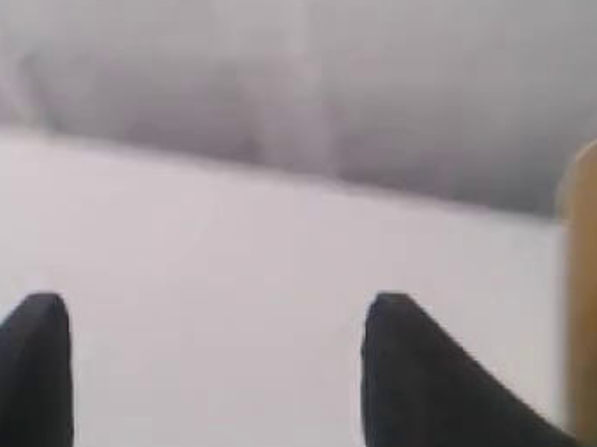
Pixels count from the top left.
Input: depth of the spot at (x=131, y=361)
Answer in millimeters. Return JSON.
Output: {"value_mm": 492}
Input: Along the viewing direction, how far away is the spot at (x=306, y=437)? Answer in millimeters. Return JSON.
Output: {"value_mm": 460}
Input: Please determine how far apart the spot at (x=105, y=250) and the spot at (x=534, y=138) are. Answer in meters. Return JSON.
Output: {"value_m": 0.288}
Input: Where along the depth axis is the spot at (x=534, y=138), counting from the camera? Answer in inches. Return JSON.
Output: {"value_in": 23.2}
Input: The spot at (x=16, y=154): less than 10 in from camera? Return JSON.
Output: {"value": false}
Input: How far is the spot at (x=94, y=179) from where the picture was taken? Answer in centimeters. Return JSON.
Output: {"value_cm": 58.4}
